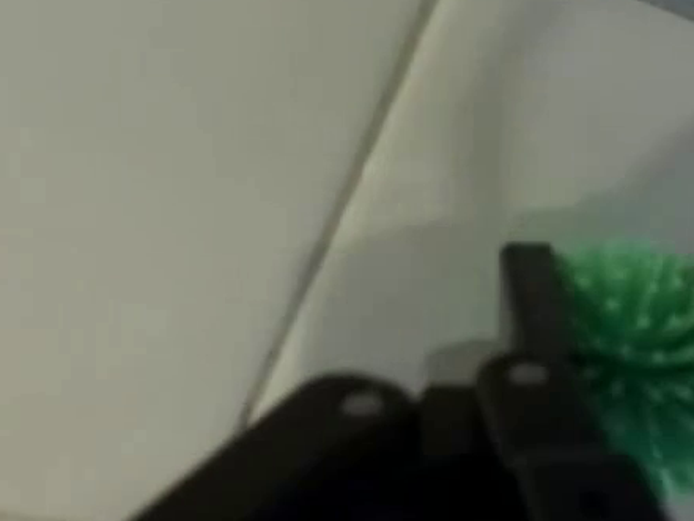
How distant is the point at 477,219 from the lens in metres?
0.179

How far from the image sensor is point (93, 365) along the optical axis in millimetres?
176

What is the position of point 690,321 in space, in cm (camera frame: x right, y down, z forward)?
(4.7, 0.8, 15.5)

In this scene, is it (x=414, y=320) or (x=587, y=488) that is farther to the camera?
(x=414, y=320)

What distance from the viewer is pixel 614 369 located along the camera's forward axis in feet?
0.505

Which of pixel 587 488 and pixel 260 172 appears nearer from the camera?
pixel 587 488

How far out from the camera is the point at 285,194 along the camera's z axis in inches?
6.67

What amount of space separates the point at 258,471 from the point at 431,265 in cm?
7.6

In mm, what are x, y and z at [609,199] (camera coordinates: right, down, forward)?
(42, -10, 183)

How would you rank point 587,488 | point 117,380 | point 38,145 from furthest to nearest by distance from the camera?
point 117,380 → point 38,145 → point 587,488

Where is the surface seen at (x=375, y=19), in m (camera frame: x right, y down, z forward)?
(0.004, -0.034, 0.159)

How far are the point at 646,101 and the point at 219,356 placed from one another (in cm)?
7.7

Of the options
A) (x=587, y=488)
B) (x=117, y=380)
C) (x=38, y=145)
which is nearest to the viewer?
(x=587, y=488)

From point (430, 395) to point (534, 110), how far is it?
5.8 centimetres

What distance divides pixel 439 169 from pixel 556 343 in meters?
0.046

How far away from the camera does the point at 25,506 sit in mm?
186

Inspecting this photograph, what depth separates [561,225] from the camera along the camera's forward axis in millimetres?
183

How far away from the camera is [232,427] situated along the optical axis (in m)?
0.188

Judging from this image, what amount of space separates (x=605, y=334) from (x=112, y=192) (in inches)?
2.78

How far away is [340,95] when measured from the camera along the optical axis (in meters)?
0.164

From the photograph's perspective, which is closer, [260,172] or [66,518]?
[260,172]

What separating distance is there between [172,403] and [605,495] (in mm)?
98

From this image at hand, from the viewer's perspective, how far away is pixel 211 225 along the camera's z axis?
0.169 m
